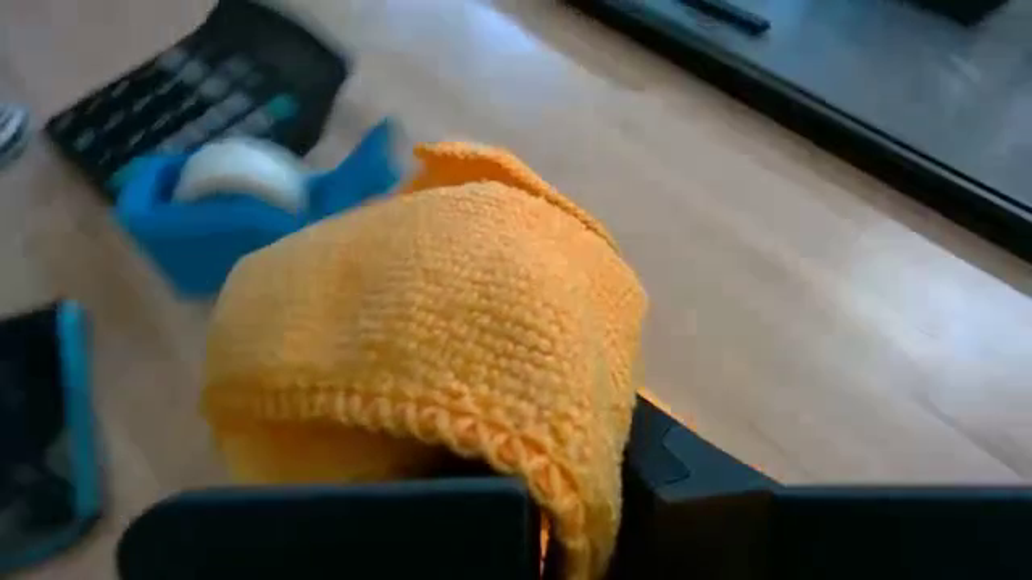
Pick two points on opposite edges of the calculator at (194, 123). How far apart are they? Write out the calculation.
Actual span ≈ 14.4 cm
Endpoints: (102, 187), (318, 38)
Apparent span = √((318 - 102)² + (187 - 38)²) = 262 px
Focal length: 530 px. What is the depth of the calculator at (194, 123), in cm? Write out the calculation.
Depth = focal length · actual span / apparent span = 530 · 14.4 / 262 = 29.1 cm
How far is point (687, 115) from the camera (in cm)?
37.2
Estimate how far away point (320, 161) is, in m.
0.315
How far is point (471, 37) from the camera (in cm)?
41.2
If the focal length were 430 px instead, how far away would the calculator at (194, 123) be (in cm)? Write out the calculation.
Depth = focal length · actual span / apparent span = 430 · 14.4 / 262 = 23.6 cm
